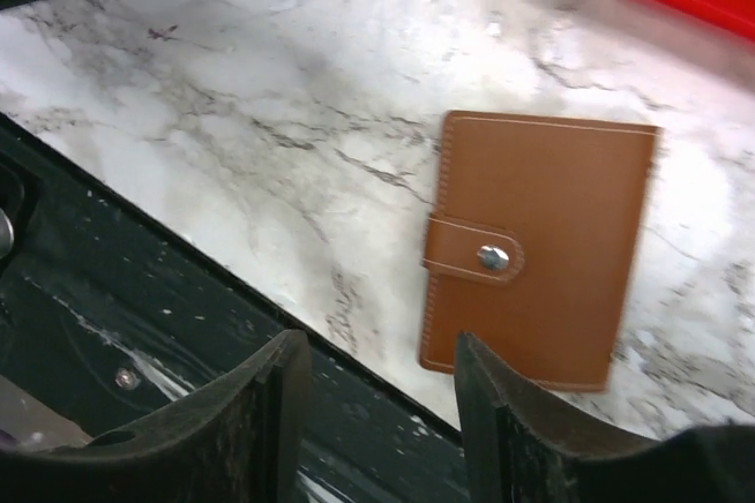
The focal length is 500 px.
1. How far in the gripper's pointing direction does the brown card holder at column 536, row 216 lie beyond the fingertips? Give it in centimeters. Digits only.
5.6
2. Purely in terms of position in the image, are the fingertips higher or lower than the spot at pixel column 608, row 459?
higher
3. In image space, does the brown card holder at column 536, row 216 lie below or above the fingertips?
above
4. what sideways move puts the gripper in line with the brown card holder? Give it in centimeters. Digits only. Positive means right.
5.7
